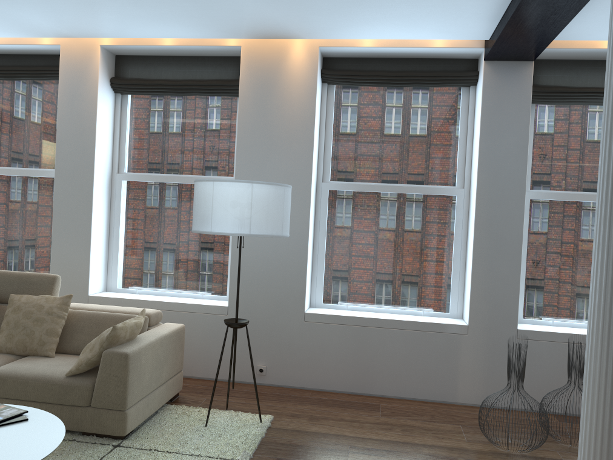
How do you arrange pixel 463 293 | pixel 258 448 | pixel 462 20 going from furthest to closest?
pixel 463 293
pixel 462 20
pixel 258 448

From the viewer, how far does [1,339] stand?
395cm

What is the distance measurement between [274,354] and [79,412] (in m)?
1.77

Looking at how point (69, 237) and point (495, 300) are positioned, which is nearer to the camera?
point (495, 300)

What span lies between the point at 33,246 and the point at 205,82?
2.43 m

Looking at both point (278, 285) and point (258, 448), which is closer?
point (258, 448)

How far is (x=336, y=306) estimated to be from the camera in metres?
5.01

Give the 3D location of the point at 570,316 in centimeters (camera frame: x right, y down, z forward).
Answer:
(232, 76, 472)

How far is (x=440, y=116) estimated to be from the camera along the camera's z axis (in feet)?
16.1

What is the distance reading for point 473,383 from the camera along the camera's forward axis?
4.52 meters

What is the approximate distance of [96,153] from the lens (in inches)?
197

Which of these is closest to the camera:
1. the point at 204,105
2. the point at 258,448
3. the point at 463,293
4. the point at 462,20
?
the point at 258,448

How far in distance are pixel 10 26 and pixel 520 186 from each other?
4.50 metres

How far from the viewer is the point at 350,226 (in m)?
4.99

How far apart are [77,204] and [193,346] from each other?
1720 millimetres

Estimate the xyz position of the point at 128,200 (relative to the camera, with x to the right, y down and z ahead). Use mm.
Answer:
(-1760, -287, 5298)

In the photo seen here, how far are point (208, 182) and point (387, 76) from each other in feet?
6.98

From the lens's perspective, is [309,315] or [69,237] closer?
[309,315]

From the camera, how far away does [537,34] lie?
383 centimetres

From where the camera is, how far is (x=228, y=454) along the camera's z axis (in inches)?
130

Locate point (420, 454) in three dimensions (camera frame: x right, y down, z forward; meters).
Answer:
(0.74, 1.46, 3.50)

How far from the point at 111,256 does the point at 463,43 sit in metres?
3.82

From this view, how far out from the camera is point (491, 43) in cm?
418
